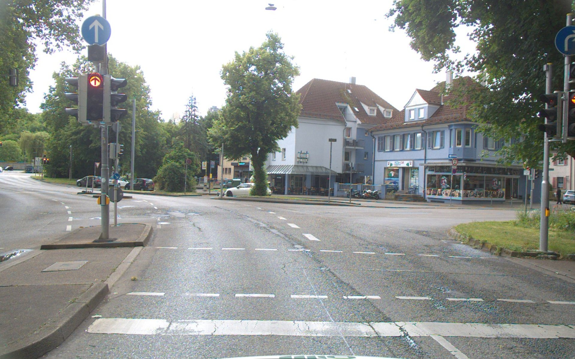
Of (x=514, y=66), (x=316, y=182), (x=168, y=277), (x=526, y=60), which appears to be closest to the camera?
(x=168, y=277)

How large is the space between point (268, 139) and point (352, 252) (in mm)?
29471

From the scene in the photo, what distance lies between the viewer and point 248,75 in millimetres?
33309

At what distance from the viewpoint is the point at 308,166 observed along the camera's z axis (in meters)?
57.2

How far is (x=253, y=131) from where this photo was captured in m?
37.0

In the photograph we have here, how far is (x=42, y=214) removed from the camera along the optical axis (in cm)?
1834

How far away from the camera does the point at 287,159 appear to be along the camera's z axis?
191 feet

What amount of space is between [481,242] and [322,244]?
4207 mm

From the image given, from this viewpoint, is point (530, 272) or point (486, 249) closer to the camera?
point (530, 272)

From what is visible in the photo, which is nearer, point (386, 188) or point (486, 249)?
point (486, 249)

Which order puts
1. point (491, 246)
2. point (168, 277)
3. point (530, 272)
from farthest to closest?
point (491, 246) > point (530, 272) > point (168, 277)

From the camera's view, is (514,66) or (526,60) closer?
(526,60)

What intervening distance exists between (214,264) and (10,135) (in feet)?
173

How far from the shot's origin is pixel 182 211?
837 inches

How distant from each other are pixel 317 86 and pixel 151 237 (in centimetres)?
5296

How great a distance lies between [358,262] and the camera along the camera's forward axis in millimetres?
9062

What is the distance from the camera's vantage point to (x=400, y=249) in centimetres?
1109

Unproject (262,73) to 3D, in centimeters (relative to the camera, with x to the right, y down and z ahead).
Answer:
(-218, -727, 3582)

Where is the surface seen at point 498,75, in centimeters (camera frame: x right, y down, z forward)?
(741, -346, 1734)

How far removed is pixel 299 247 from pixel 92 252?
4243 millimetres

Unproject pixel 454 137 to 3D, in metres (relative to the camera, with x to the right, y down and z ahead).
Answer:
(14.78, -3.42, 44.06)

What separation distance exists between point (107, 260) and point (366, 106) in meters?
56.7

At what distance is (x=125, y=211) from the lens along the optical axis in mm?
20868
